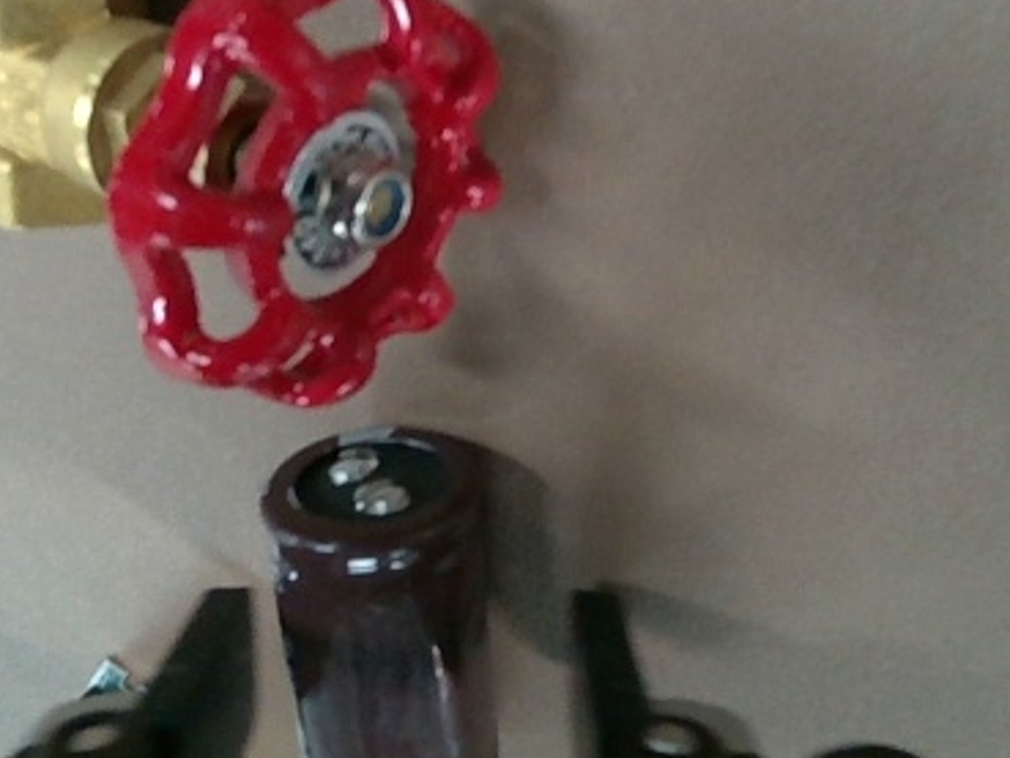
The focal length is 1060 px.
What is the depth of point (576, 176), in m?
0.134
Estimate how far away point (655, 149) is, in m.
0.129
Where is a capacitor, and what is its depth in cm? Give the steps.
Position in the image: (384, 641)
Edges: (282, 649), (487, 658)
Size in the image = √((487 − 282)² + (658 − 649)²) = 205 px
Actual size ≈ 2.9 cm
Distance = focal length × actual size ÷ size in the image = 1060 × 2.9 ÷ 205 = 15.0 cm
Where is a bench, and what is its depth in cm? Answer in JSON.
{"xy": [956, 28], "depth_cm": 11.2}
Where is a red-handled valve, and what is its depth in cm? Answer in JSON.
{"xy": [302, 201], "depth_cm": 10.7}
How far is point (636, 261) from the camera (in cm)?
13.6
